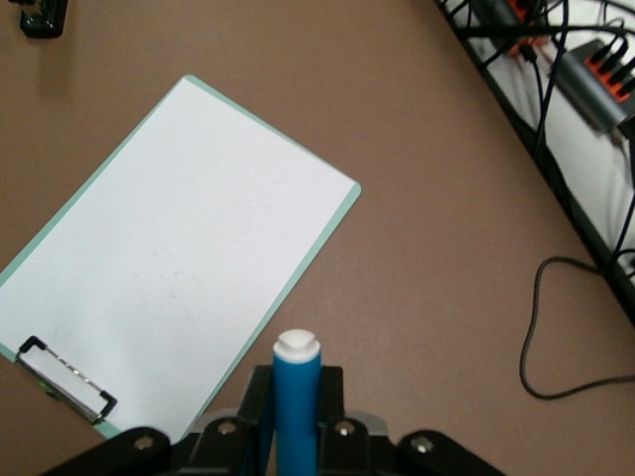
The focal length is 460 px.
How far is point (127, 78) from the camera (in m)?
0.48
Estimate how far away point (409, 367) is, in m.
0.41
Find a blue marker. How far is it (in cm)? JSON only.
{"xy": [297, 348], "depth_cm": 14.7}
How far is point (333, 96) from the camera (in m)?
0.48
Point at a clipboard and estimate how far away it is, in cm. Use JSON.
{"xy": [142, 292], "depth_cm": 41.3}
